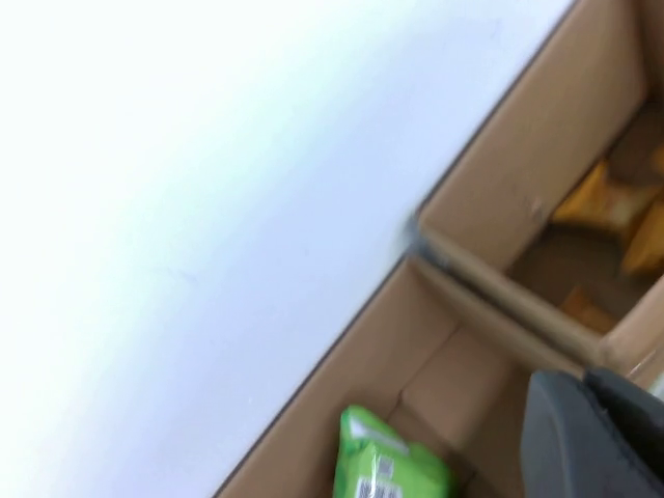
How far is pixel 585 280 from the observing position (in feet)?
1.943

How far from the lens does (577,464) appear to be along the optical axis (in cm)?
8.0

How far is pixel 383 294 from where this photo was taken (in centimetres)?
53.6

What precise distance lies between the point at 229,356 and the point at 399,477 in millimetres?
192

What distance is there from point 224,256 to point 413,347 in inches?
9.98

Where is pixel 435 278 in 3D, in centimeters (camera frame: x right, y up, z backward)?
(9.3, -1.9, -54.7)

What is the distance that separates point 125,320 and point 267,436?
193 mm

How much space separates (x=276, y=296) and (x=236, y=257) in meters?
0.055

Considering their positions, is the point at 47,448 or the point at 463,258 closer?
the point at 47,448

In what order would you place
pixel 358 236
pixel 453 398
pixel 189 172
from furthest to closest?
pixel 453 398, pixel 358 236, pixel 189 172

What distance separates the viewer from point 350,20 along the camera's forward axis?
1.265ft

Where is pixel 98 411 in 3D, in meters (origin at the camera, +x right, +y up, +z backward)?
(-0.152, -0.102, -0.416)

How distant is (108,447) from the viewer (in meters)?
0.432

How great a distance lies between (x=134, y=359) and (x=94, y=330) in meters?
0.039

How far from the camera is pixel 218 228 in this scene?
1.315 feet

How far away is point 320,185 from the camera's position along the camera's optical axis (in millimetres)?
435

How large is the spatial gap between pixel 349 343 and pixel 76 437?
22.4 centimetres

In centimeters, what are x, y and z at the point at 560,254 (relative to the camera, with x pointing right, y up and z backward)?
(22.7, 0.3, -61.6)

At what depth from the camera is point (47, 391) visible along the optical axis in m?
0.385

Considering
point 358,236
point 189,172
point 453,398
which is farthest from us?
point 453,398

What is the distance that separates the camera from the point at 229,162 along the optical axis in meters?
0.382

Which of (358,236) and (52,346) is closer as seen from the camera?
(52,346)

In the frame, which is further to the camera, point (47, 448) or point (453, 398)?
point (453, 398)
